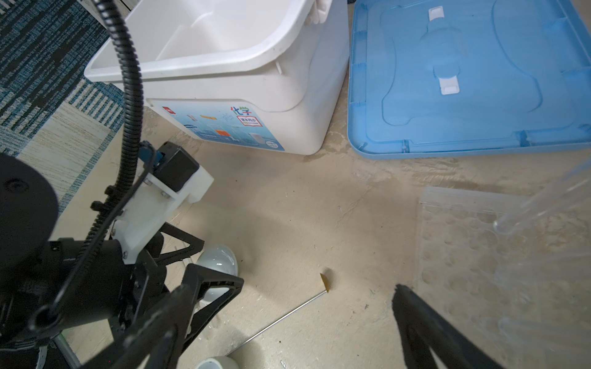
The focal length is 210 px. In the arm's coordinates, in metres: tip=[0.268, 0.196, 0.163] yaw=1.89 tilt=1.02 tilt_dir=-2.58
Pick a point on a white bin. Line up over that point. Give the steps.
White bin: pixel (288, 93)
Going straight down, the gripper lands at: (342, 303)
Gap right in the picture: about -0.011 m
Gap up in the picture: about 0.159 m
Picture right, in the arm's axes = (cos(yaw), sin(yaw)) = (cos(1.89), sin(1.89)) = (-0.314, 0.949)
Picture up, in the arm's axes = (-sin(yaw), cos(yaw)) = (-0.949, -0.314)
Move = gap right * picture right + gap up * picture up = -0.011 * (-0.314, 0.949) + 0.159 * (-0.949, -0.314) = (-0.147, -0.060) m
Goal = tip + move = (0.268, 0.196) + (-0.147, -0.060) = (0.121, 0.136) m
Length of the move = sqrt((-0.147)^2 + (-0.060)^2) = 0.159 m
Lined up before the move (within 0.02 m)? 0.159 >= 0.02, so no
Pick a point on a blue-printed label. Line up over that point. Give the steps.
Blue-printed label: pixel (223, 127)
Going straight down, the gripper lands at: (342, 303)
Gap right in the picture: about -0.130 m
Gap up in the picture: about 0.204 m
Picture right, in the arm's axes = (cos(yaw), sin(yaw)) = (cos(1.89), sin(1.89)) = (-0.314, 0.949)
Picture up, in the arm's axes = (-sin(yaw), cos(yaw)) = (-0.949, -0.314)
Move = gap right * picture right + gap up * picture up = -0.130 * (-0.314, 0.949) + 0.204 * (-0.949, -0.314) = (-0.153, -0.187) m
Goal = tip + move = (0.268, 0.196) + (-0.153, -0.187) = (0.115, 0.009) m
Length of the move = sqrt((-0.153)^2 + (-0.187)^2) = 0.242 m
Lined up before the move (within 0.02 m)? 0.242 >= 0.02, so no
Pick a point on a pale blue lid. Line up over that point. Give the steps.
Pale blue lid: pixel (479, 121)
Going straight down, the gripper lands at: (342, 303)
Gap right in the picture: about 0.175 m
Gap up in the picture: about 0.166 m
Picture right, in the arm's axes = (cos(yaw), sin(yaw)) = (cos(1.89), sin(1.89)) = (-0.314, 0.949)
Picture up, in the arm's axes = (-sin(yaw), cos(yaw)) = (-0.949, -0.314)
Move = gap right * picture right + gap up * picture up = 0.175 * (-0.314, 0.949) + 0.166 * (-0.949, -0.314) = (-0.212, 0.114) m
Goal = tip + move = (0.268, 0.196) + (-0.212, 0.114) = (0.056, 0.310) m
Length of the move = sqrt((-0.212)^2 + 0.114^2) = 0.241 m
Lined up before the move (within 0.02 m)? 0.241 >= 0.02, so no
